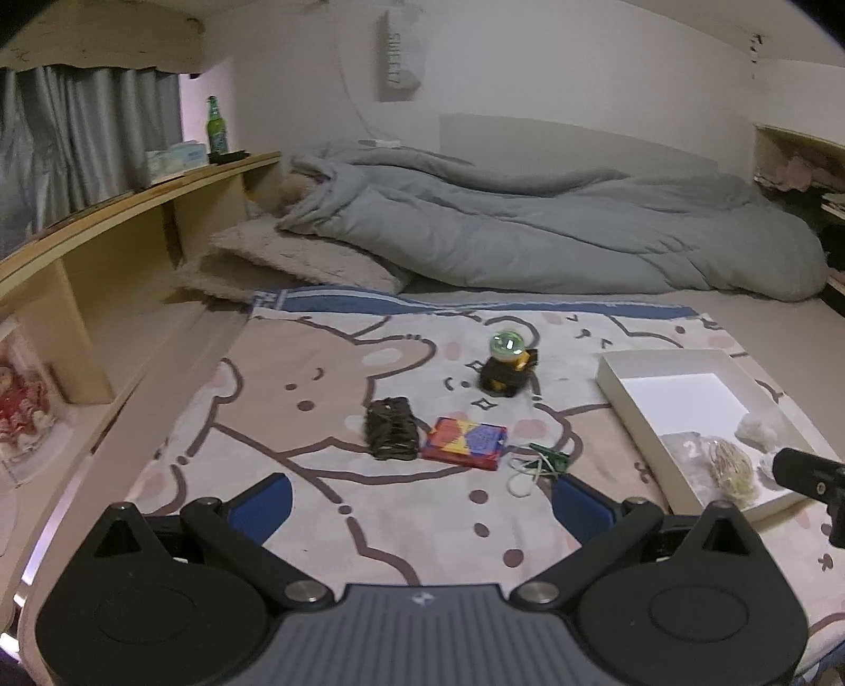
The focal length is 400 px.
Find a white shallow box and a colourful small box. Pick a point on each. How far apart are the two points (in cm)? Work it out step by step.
White shallow box: pixel (623, 401), depth ≈ 48.4 cm
Colourful small box: pixel (465, 442), depth ≈ 46.0 cm
Gap across the image ≈ 22.6 cm
Depth gap = 48.4 − 46.0 = 2.4 cm
Straight-line distance = √(gap across the image² + depth gap²) = √(22.6² + 2.4²) = 22.7 cm
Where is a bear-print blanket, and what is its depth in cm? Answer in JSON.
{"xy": [317, 391], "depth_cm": 56.1}
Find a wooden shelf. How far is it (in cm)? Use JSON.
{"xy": [105, 248], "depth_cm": 67.0}
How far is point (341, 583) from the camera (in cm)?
31.9
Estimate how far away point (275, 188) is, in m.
1.186
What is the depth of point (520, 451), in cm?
46.2
